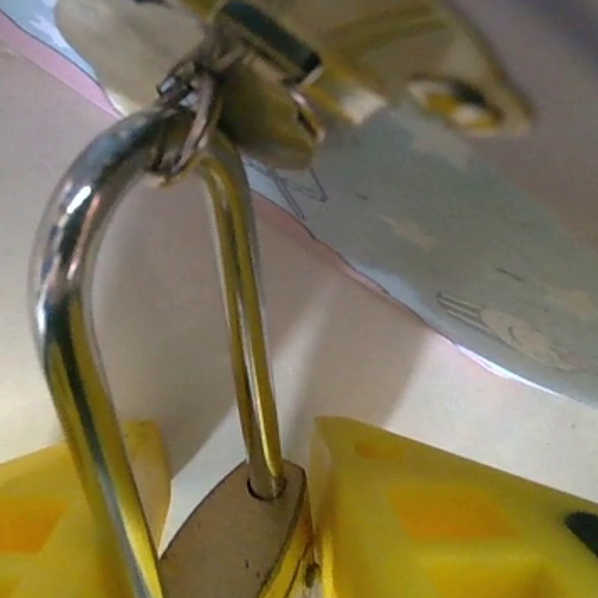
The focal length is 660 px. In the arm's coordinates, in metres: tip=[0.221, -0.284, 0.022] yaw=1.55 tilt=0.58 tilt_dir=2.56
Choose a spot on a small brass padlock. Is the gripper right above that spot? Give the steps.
Small brass padlock: pixel (236, 556)
Going straight down, the gripper lands at: (228, 447)
Error right in the picture ≈ -0.003 m
Error up in the picture ≈ -0.009 m
Picture right, in the arm's axes = (cos(yaw), sin(yaw)) = (cos(1.55), sin(1.55)) = (0.021, 1.000)
Picture up, in the arm's axes = (-sin(yaw), cos(yaw)) = (-1.000, 0.021)
Move = error right × picture right + error up × picture up = -0.003 × (0.021, 1.000) + (-0.009) × (-1.000, 0.021) = (0.009, -0.003) m
Goal = tip + move = (0.221, -0.284) + (0.009, -0.003) = (0.230, -0.287) m
Length of the move = √(0.009² + (-0.003)²) = 0.009 m
Lined up (within 0.02 m)? 0.009 < 0.02, so yes
